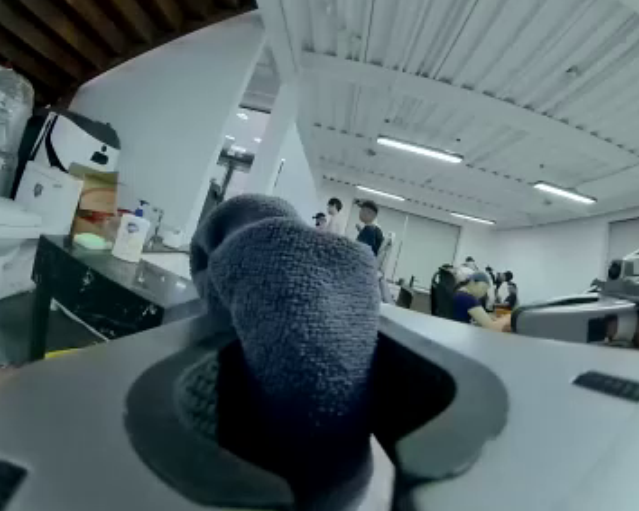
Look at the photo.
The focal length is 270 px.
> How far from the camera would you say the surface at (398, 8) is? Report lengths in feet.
The camera is 4.7ft from the surface at (398, 8).
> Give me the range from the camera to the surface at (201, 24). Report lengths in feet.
It's 5.0ft away.
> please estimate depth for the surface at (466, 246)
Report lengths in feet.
Estimated at 19.0ft.
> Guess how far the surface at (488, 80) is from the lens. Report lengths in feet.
Looks like 6.4ft.
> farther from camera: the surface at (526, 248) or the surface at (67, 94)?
Farther: the surface at (526, 248)
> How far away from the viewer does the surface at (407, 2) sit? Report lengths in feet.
Depth: 4.4ft.
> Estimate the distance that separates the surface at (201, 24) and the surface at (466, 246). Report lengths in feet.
It comes to 20.4ft.
